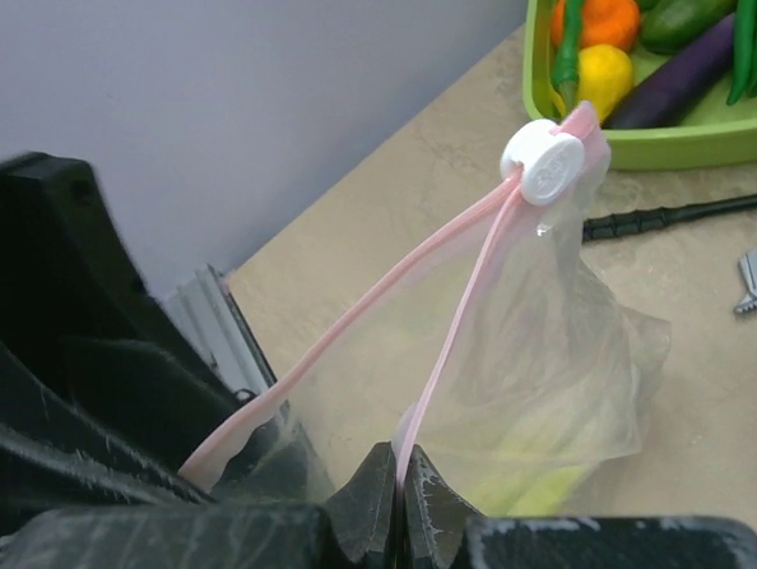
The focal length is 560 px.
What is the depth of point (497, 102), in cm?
60.5
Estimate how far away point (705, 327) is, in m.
0.434
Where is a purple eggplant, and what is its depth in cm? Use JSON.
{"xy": [658, 102], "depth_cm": 47.5}
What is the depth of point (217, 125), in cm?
56.3
